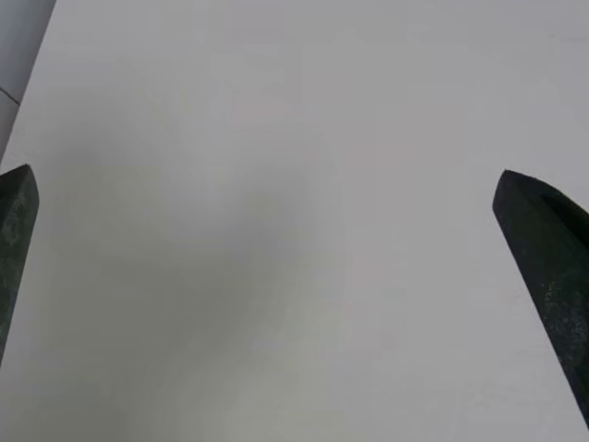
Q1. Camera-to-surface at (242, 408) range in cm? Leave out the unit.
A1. 26.5

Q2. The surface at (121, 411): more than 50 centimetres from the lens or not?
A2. No

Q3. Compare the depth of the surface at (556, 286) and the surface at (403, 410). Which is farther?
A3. surface at (403, 410)

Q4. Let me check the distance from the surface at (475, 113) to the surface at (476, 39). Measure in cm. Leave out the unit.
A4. 3.8

